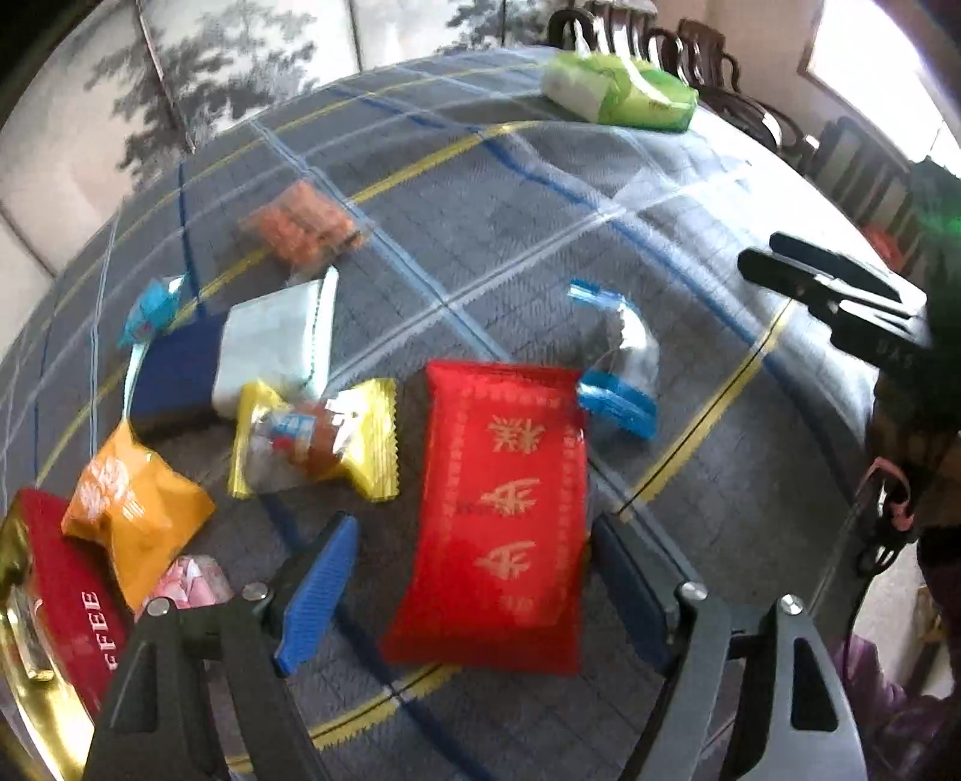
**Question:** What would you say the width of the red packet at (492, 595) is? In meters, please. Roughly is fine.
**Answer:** 0.05 m.

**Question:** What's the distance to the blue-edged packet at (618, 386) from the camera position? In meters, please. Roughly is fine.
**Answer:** 0.12 m.

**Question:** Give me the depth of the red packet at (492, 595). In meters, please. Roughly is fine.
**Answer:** 0.10 m.

